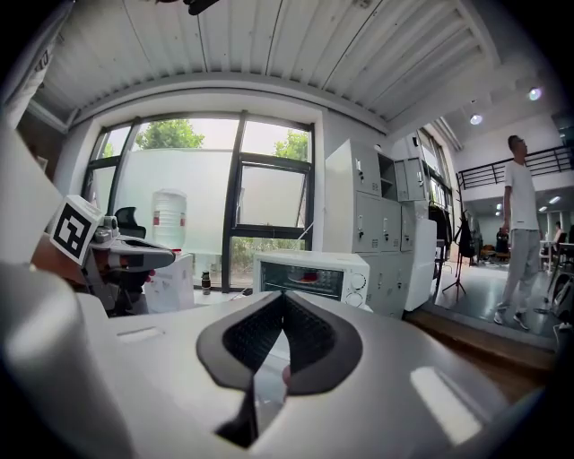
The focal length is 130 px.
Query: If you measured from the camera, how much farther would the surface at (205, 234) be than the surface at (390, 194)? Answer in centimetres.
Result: 26 centimetres
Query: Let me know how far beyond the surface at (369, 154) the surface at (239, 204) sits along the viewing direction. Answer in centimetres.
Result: 55 centimetres
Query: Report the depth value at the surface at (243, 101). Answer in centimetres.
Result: 122 centimetres
